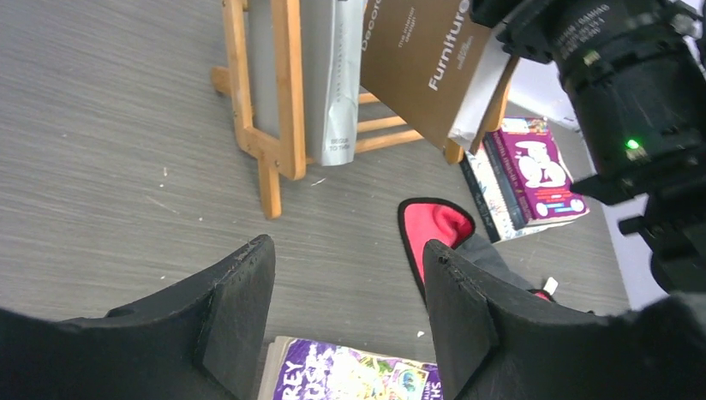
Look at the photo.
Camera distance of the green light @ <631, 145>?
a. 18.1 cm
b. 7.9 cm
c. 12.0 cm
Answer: a. 18.1 cm
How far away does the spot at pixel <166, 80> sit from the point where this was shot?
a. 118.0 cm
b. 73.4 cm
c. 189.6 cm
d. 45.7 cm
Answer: d. 45.7 cm
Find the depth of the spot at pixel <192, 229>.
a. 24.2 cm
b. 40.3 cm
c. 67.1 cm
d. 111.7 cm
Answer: b. 40.3 cm
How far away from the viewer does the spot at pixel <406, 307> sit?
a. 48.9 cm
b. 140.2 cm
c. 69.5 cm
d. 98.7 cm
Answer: a. 48.9 cm
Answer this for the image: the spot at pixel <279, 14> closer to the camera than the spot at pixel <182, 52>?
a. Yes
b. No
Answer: a. Yes
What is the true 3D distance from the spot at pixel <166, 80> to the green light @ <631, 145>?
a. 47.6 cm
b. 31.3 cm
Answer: a. 47.6 cm
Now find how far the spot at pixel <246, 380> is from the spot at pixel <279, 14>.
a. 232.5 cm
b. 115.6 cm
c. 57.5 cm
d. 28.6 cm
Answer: d. 28.6 cm
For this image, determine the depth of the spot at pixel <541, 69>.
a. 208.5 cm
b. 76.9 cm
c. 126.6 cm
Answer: b. 76.9 cm
